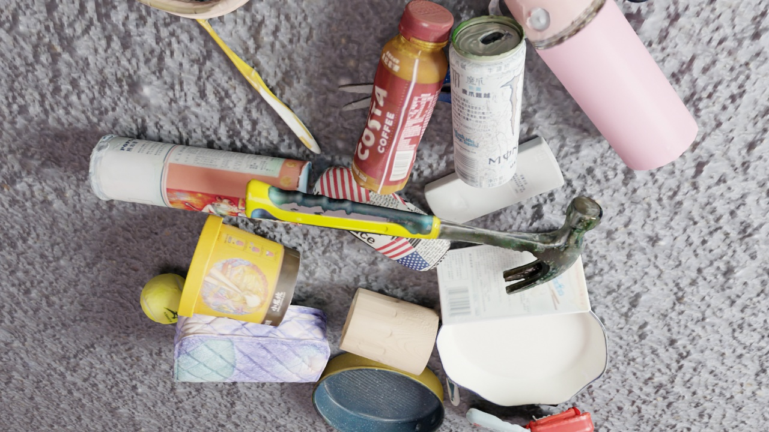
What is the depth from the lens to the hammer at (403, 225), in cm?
53.0
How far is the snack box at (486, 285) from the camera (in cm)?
60.4
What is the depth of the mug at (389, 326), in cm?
70.4
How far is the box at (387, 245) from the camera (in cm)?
59.9
